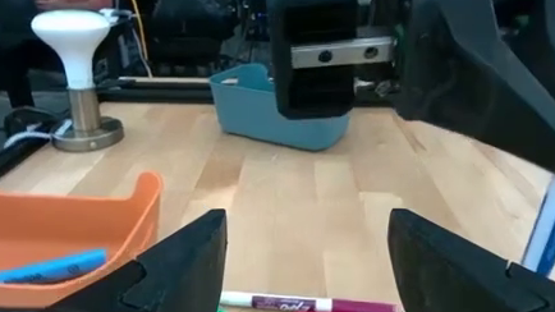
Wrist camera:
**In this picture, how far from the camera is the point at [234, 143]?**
60.3 cm

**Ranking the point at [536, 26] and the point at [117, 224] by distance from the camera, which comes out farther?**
the point at [117, 224]

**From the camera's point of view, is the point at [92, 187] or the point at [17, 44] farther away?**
the point at [17, 44]

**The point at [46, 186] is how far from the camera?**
48.0 cm

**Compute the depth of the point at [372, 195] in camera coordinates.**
47.8 cm

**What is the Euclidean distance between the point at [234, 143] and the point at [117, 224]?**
26.5 cm

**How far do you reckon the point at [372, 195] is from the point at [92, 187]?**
32.6 cm

